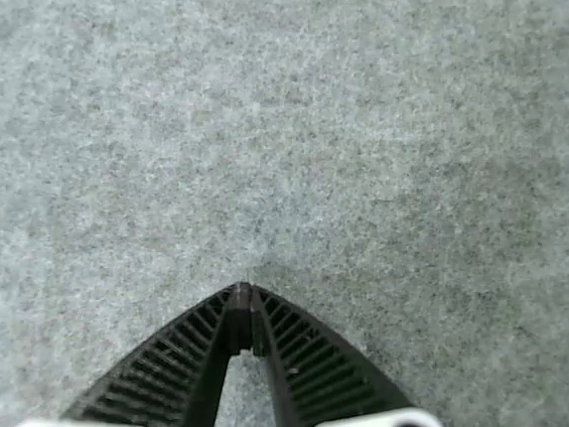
(1) Compute the depth of the spot at column 319, row 68 in camera coordinates. Answer in centimeters.
Solution: 13.7 cm
(2) How far away from the viewer does the spot at column 218, row 351 sit, in centimeters?
Solution: 10.2 cm
(3) depth from camera for the spot at column 130, row 285
Answer in centimeters.
Solution: 13.3 cm
(4) Guess how far the spot at column 357, row 37 is from the lens. Answer in centimeters.
Solution: 13.8 cm
(5) Is the separation between the spot at column 506, row 388 and the camera under 9 cm? (Y/N)
Solution: N
(6) What depth would a depth sensor at the camera report for the spot at column 244, row 13, in centimeters?
Solution: 14.0 cm
